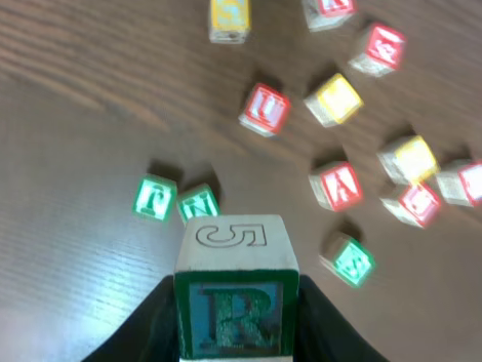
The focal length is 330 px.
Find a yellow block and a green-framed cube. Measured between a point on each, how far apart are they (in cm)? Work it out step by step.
Yellow block: pixel (231, 13), depth ≈ 26.8 cm
Green-framed cube: pixel (238, 265), depth ≈ 7.9 cm
Difference across the image ≈ 15.3 cm
Depth difference = 26.8 - 7.9 = 18.9 cm
Distance = √(difference across the image² + depth difference²) = √(15.3² + 18.9²) = 24.3 cm
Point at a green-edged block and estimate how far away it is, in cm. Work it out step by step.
Location: (158, 189)
Edges: (148, 218), (161, 179)
Size in pixels = √((161 - 148)² + (218 - 179)²) = 41 px
Actual size ≈ 3.3 cm
Distance = focal length × actual size / size in pixels = 330 × 3.3 / 41 = 26.6 cm
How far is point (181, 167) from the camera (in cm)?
29.8
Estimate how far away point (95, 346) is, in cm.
29.3
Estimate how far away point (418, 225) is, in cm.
33.1
